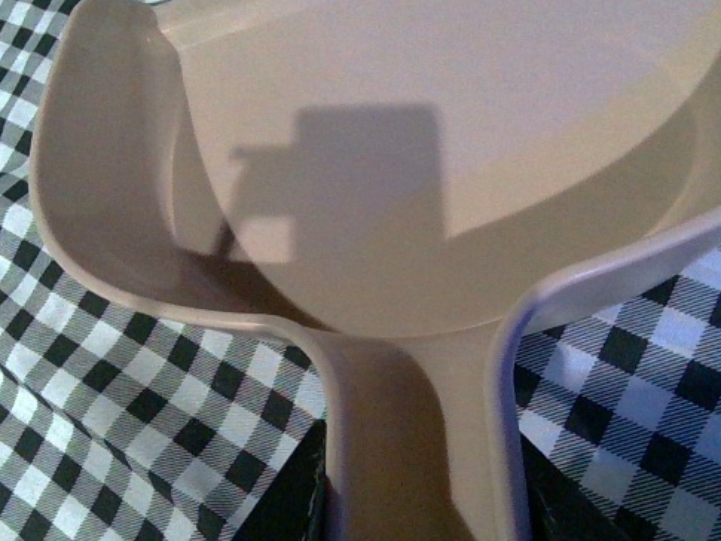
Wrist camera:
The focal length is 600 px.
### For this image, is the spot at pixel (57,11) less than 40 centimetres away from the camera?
Yes

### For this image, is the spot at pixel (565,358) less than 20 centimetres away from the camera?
Yes

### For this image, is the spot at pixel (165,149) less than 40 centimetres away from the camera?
Yes

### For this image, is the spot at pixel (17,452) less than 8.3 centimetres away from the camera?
No

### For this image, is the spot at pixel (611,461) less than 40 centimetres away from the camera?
Yes

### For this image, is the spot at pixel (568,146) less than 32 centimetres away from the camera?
Yes

